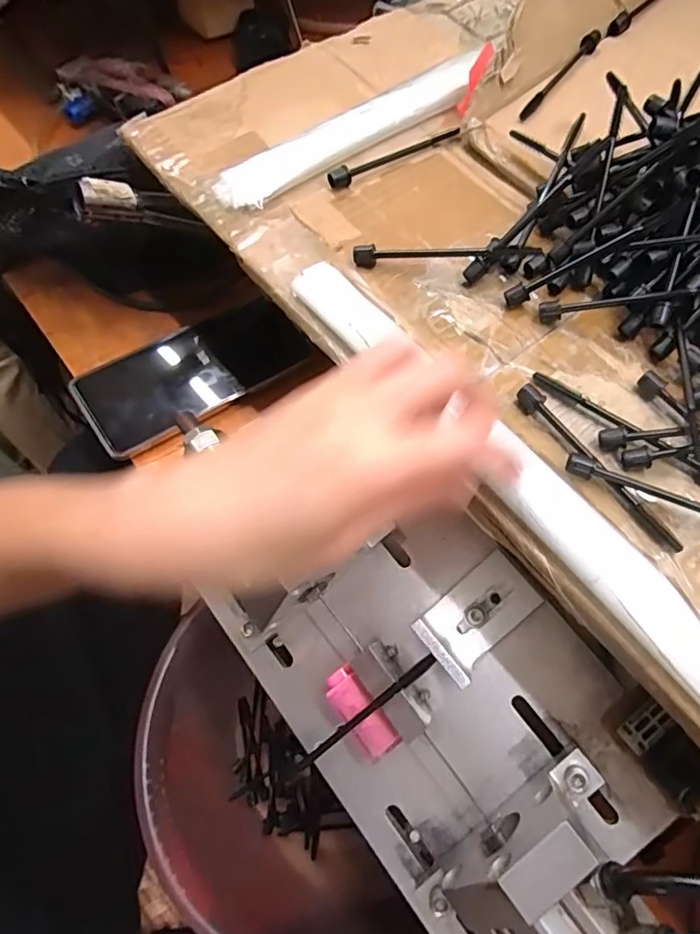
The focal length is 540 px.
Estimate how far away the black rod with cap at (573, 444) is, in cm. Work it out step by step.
Edge pixels: (519, 389), (681, 551)
True size ≈ 10.4 cm
Apparent size = sqrt((681 - 519)^2 + (551 - 389)^2) = 229 px
Depth = focal length * true size / apparent size = 540 * 10.4 / 229 = 24.5 cm
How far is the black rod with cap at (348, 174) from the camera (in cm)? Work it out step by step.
Edge pixels: (328, 186), (460, 127)
True size ≈ 8.9 cm
Apparent size = sqrt((460 - 328)^2 + (186 - 127)^2) = 145 px
Depth = focal length * true size / apparent size = 540 * 8.9 / 145 = 33.1 cm
